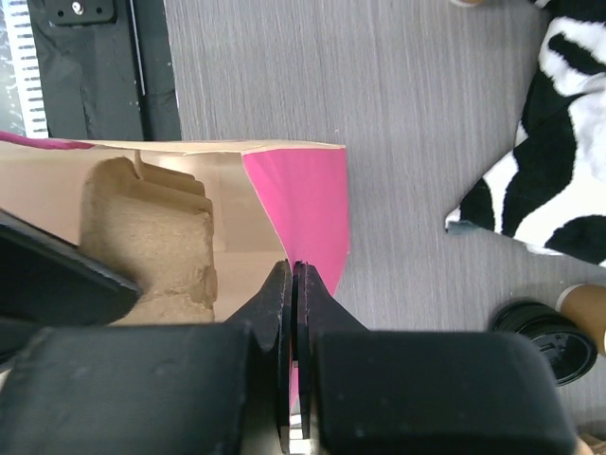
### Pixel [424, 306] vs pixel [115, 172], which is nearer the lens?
pixel [115, 172]

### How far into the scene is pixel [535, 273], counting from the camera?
447 mm

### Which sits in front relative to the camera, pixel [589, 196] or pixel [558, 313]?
pixel [589, 196]

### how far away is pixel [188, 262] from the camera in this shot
180 mm

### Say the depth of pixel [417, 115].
420 mm

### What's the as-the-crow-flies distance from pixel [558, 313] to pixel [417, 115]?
269 mm

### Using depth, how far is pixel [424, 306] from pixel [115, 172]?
380 mm

